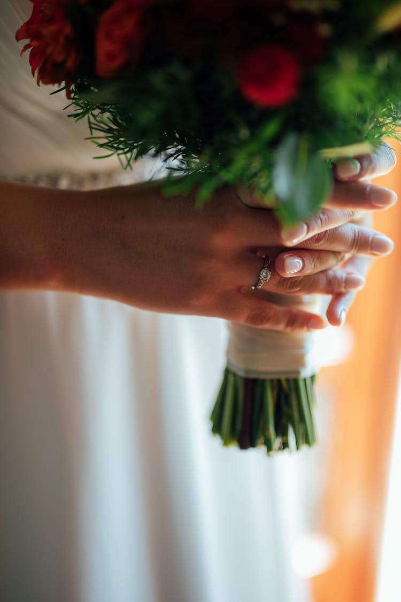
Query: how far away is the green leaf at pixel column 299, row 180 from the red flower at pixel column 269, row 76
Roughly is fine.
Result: 0.06m
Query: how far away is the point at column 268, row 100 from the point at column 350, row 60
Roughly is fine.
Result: 0.05m
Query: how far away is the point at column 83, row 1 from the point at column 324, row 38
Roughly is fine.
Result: 0.17m
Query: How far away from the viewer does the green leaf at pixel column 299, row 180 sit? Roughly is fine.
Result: It's about 0.37m away.
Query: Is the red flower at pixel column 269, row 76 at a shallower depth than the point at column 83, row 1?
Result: Yes.
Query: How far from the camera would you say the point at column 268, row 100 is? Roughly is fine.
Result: Close to 0.36m.
